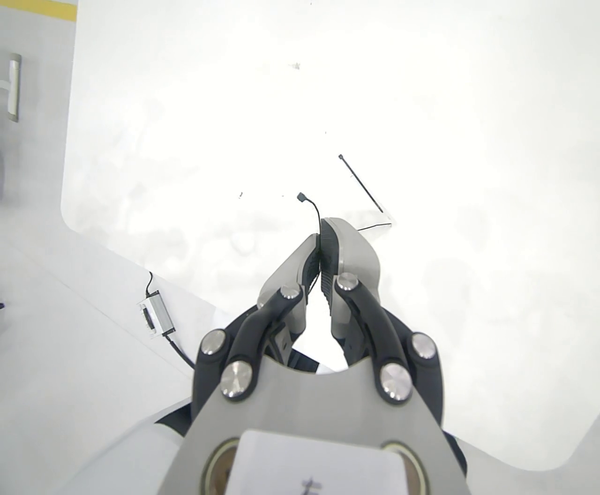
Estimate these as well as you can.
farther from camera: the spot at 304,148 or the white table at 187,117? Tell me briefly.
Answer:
The white table at 187,117 is further away.
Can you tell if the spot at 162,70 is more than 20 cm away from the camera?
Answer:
Yes
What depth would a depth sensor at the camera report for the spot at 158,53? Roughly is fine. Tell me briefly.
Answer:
The spot at 158,53 sits about 37 cm away.
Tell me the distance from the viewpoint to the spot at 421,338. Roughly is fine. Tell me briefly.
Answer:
7 cm.
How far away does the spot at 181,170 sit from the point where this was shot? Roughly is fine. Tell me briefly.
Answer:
I'd say 38 cm.
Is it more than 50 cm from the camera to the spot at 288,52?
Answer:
No
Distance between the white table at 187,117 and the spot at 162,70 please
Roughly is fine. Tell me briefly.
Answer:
Best guess: 10 cm.
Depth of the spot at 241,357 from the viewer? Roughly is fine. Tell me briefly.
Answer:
About 6 cm from the camera.
